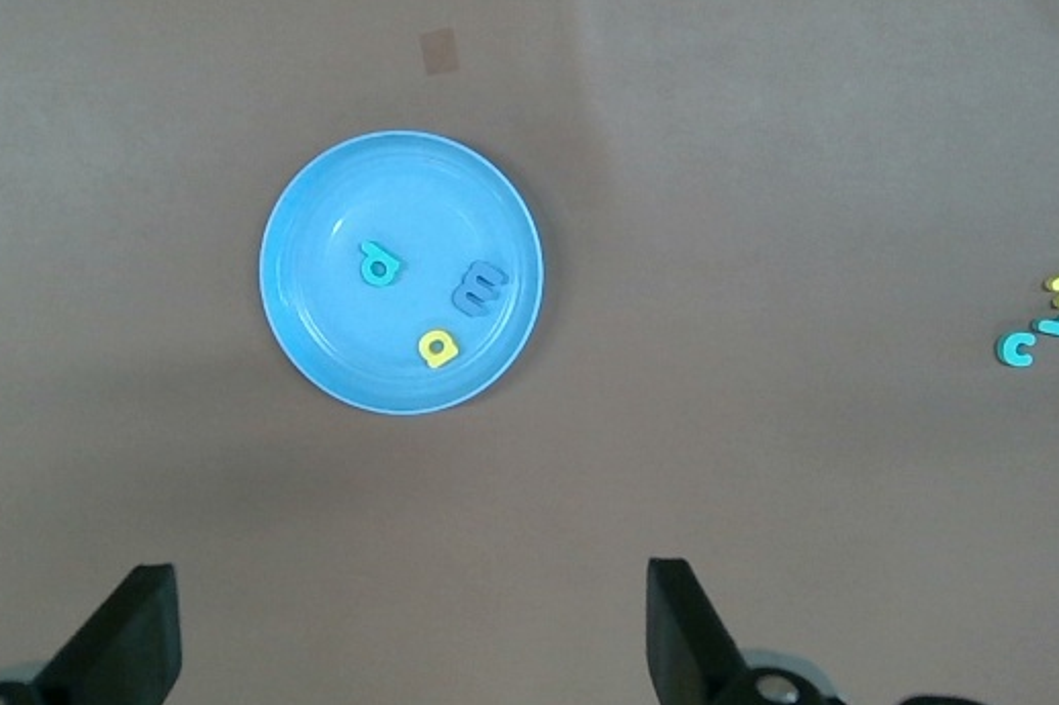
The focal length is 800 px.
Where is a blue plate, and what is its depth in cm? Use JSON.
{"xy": [319, 330], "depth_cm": 57.0}
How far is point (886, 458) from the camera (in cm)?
57.2
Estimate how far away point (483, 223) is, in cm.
56.0
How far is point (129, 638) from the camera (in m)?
0.128
